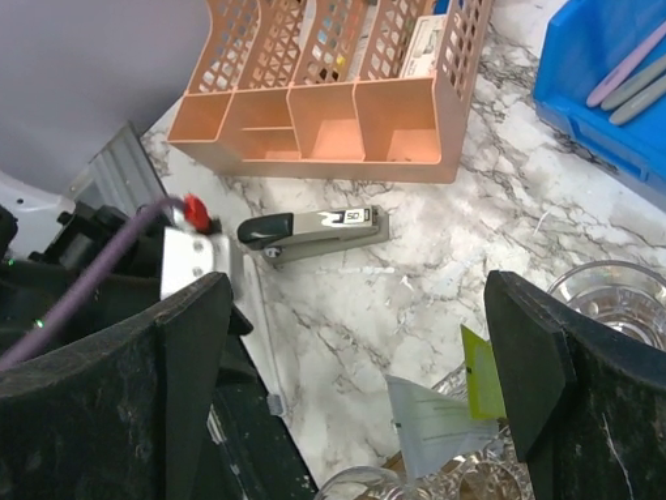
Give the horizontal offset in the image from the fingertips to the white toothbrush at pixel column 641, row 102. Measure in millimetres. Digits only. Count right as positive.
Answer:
234
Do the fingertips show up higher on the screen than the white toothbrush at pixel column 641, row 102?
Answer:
no
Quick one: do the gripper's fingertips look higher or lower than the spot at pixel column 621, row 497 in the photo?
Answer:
higher
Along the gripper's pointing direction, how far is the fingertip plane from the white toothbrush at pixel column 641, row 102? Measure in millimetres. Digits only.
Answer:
269
